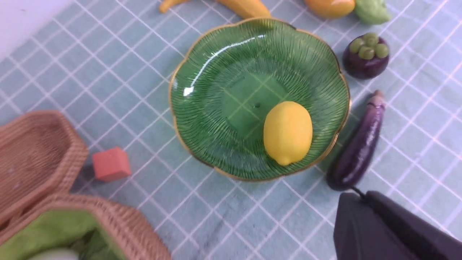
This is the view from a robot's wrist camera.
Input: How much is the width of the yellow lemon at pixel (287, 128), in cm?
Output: 6.1 centimeters
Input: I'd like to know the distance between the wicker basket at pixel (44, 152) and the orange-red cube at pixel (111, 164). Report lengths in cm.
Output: 10.3 centimeters
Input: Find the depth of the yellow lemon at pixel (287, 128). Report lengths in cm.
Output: 40.4 centimeters
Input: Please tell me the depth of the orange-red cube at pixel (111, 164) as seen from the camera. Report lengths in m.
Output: 0.438 meters
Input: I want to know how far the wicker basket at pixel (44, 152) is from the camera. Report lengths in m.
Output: 0.457 meters
